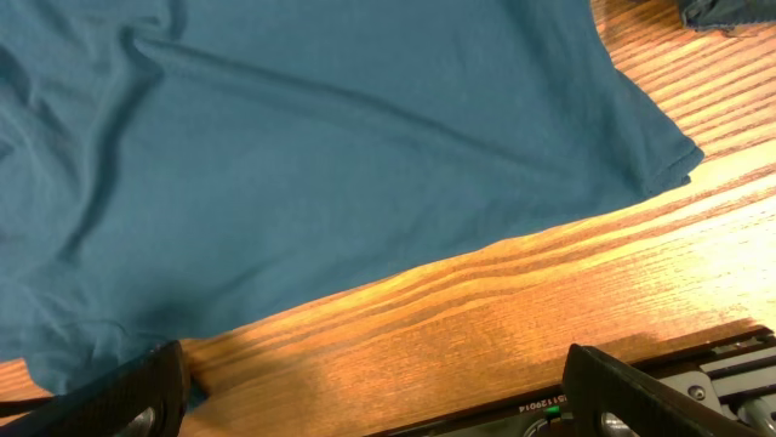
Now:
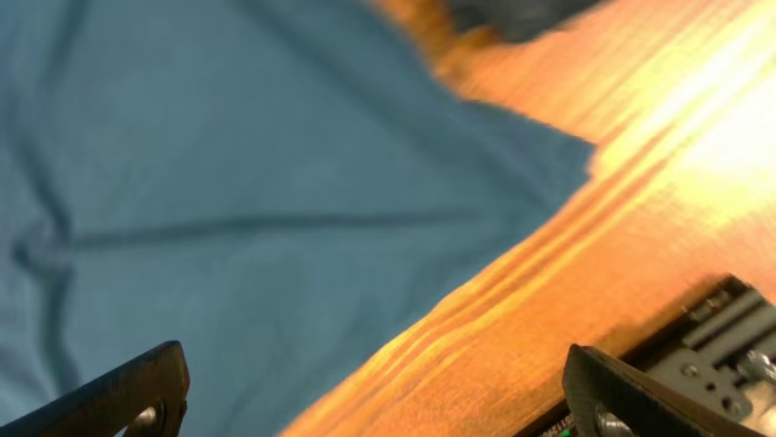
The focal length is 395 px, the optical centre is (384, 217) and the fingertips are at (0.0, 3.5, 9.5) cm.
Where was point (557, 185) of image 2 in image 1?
[659, 175]
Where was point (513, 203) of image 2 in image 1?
[608, 176]
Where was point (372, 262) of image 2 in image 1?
[448, 182]
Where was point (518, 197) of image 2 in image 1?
[616, 172]
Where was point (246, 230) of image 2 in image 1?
[336, 107]
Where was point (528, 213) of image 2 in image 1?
[617, 191]
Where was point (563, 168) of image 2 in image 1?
[671, 162]
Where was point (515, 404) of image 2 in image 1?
[511, 371]
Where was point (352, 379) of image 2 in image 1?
[372, 287]
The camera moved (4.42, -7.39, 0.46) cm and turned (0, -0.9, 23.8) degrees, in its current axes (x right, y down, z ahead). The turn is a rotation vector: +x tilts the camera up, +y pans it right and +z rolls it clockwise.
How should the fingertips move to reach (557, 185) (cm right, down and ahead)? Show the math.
Same point in image 1: (659, 175)
Lens distortion: small
Corrected for the turn = (659, 175) rotated by (0, 0.9, -23.8) degrees = (627, 65)
Disparity in y = 65 - 185 = -120 px
Pixels from centre = 65 - 217 = -152 px
Depth = (focal length × move down - pixels from centre × move ahead) / disparity = (395 × (-7.39) - (-152) × 0.46) / (-120) = (-2919.05 - (-69.92)) / (-120) = -2849.13 / (-120) = 23.7 cm
Right of the camera = (x - centre x) × depth / focal length = (557 - 384) × 23.7 / 395 = 10.4 cm
Down from the camera = (y - centre y) × depth / focal length = (185 - 217) × 23.7 / 395 = -1.9 cm
From the fingertips = (right, down, depth) - fingertips = (10.4, -1.9, 23.7) - (0.0, 3.5, 9.5) = (10.4, -5.4, 14.2) cm
Between the fingers? no
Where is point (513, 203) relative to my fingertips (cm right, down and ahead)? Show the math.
Same point in image 1: (608, 176)
Lens distortion: small
Corrected for the turn = (608, 176) rotated by (0, 0.9, -23.8) degrees = (580, 87)
Disparity in y = 87 - 203 = -116 px
Pixels from centre = 87 - 217 = -130 px
Depth = (focal length × move down - pixels from centre × move ahead) / disparity = (395 × (-7.39) - (-130) × 0.46) / (-116) = (-2919.05 - (-59.8)) / (-116) = -2859.25 / (-116) = 24.6 cm
Right of the camera = (x - centre x) × depth / focal length = (513 - 384) × 24.6 / 395 = 8.0 cm
Down from the camera = (y - centre y) × depth / focal length = (203 - 217) × 24.6 / 395 = -0.9 cm
From the fingertips = (right, down, depth) - fingertips = (8.0, -0.9, 24.6) - (0.0, 3.5, 9.5) = (8.0, -4.4, 15.1) cm
Between the fingers? no
